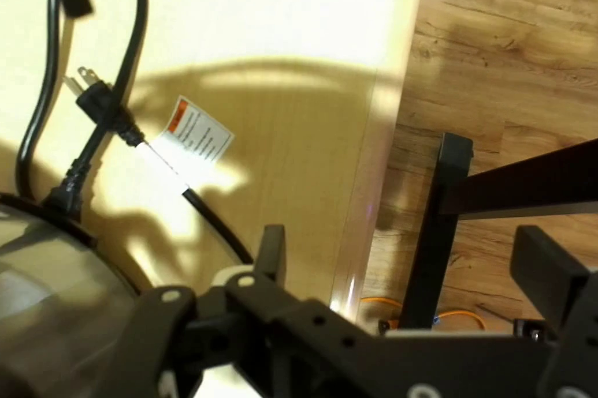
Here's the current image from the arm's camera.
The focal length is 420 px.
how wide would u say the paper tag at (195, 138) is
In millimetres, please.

45 millimetres

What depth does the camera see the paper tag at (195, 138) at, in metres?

0.322 metres

